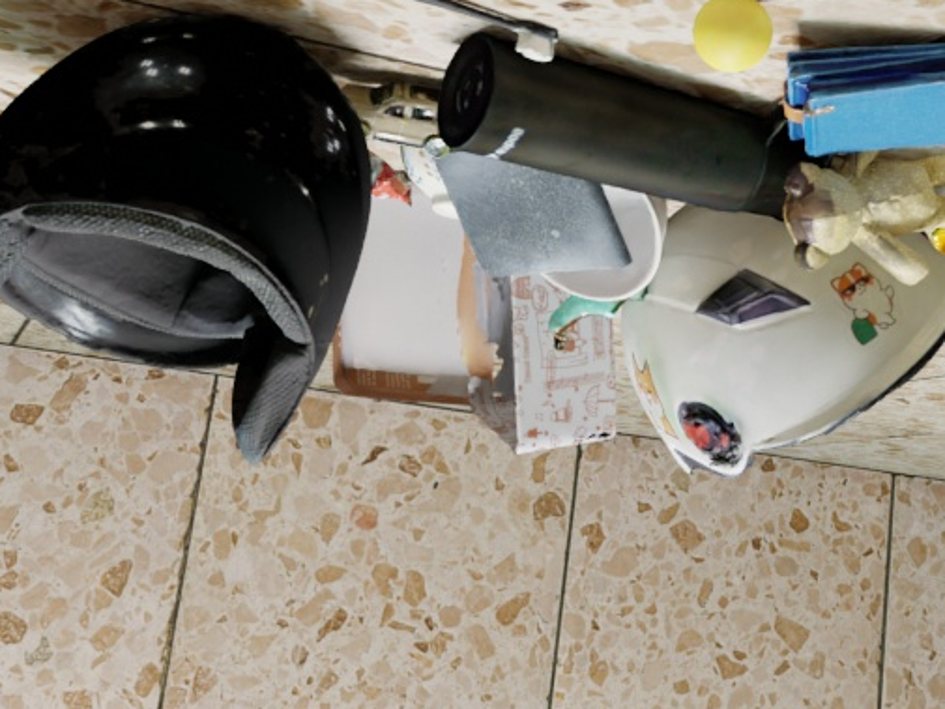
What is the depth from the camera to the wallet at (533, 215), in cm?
109.3
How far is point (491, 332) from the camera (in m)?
1.231
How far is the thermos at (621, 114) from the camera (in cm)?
102.1
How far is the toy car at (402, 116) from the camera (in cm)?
107.8
